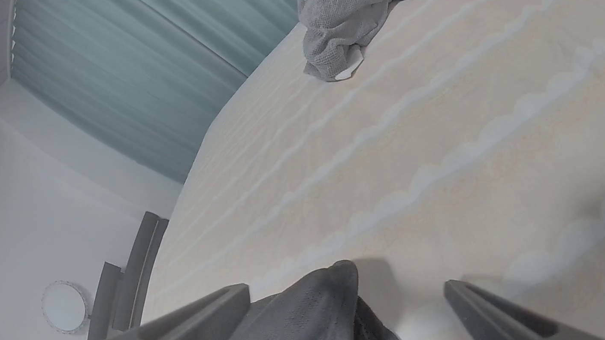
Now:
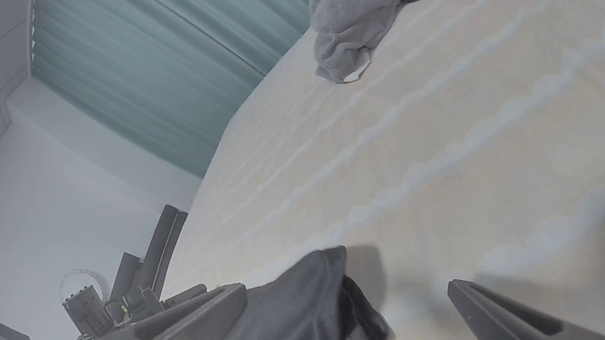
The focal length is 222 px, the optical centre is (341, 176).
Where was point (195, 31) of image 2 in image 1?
[176, 31]
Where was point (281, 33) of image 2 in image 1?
[264, 33]
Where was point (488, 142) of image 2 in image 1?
[504, 142]
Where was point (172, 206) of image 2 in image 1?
[153, 213]
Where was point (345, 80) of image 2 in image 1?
[336, 78]
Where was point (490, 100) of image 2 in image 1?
[501, 98]
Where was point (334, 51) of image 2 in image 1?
[325, 47]
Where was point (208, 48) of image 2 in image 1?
[189, 48]
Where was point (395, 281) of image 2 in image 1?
[409, 296]
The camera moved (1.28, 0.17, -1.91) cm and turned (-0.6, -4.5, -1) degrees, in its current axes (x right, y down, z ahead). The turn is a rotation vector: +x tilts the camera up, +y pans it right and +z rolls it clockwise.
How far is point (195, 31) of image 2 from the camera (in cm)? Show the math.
Same point in image 1: (176, 31)
Lens distortion: too large to triangulate
Depth: about 120.2 cm
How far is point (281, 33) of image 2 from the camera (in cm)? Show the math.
Same point in image 1: (264, 33)
Lens distortion: too large to triangulate
Depth: about 130.8 cm
